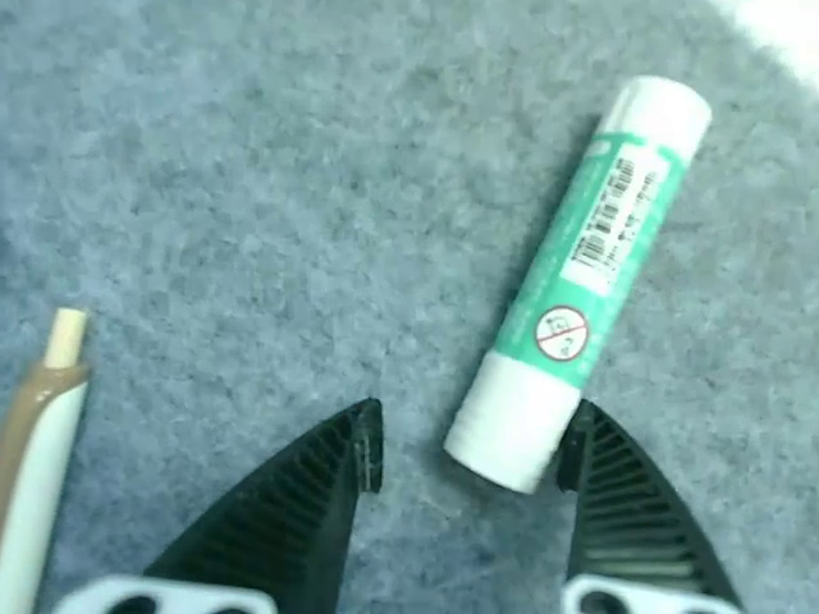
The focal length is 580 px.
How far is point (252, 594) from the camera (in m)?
0.073
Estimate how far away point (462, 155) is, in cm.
12.5
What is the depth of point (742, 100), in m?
0.127
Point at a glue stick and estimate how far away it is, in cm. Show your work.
Pixel: (521, 399)
Edges: (484, 476), (676, 82)
Size in pixels = sqrt((676 - 484)^2 + (476 - 82)^2) = 438 px
Real size ≈ 8.4 cm
Distance from the camera = focal length * real size / size in pixels = 580 * 8.4 / 438 = 11.1 cm
